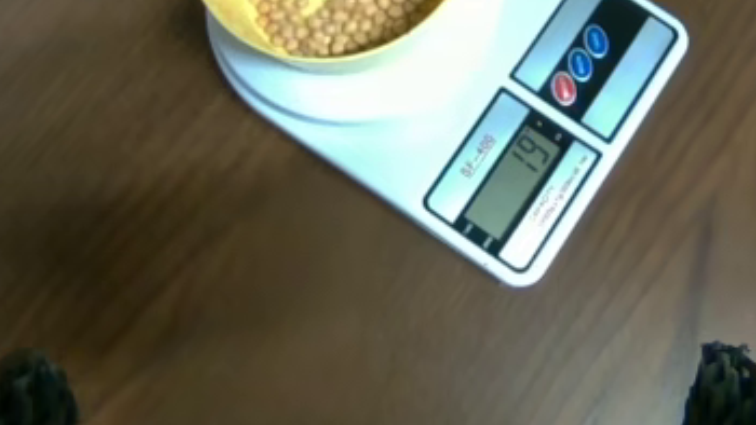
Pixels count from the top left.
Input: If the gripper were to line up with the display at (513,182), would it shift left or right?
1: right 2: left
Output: 1
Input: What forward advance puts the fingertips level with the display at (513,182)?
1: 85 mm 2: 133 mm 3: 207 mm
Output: 3
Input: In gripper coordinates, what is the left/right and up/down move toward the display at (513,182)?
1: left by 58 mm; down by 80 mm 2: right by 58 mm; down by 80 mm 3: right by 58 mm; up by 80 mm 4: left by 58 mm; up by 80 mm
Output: 2
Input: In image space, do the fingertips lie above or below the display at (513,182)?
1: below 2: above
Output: 1
